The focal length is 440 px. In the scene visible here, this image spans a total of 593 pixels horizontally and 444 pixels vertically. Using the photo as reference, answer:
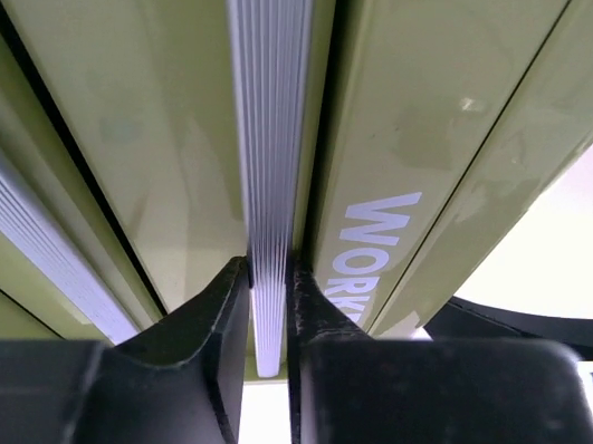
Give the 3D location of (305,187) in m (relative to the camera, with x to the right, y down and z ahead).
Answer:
(0.002, -0.009, 0.110)

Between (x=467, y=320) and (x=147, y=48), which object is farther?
(x=467, y=320)

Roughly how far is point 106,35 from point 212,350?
0.060 meters

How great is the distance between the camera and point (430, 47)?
0.231 ft

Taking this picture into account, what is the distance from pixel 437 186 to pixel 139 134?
6.9cm

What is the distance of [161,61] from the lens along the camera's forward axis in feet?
0.256

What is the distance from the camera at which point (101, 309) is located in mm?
161

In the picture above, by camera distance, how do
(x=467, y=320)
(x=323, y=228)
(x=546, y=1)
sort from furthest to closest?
1. (x=467, y=320)
2. (x=323, y=228)
3. (x=546, y=1)

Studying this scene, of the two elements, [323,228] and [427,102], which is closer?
[427,102]

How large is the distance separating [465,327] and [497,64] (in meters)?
0.216

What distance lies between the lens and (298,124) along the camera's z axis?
0.289ft

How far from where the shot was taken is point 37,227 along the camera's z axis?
109 mm

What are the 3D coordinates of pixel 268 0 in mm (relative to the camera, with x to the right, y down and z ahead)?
(-4, -34, 67)

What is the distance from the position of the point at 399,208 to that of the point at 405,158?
1.9 cm

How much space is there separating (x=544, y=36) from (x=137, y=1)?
64 millimetres

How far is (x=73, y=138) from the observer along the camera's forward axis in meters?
0.099

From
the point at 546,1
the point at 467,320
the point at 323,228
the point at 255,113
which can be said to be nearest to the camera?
the point at 546,1

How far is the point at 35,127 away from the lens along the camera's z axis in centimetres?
9.0

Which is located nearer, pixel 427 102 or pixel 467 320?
pixel 427 102

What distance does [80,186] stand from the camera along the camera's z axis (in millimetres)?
112

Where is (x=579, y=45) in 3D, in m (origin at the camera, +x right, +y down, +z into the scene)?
(0.045, -0.028, 0.070)

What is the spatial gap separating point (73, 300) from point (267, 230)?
0.083 meters

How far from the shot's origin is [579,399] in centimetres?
3.2
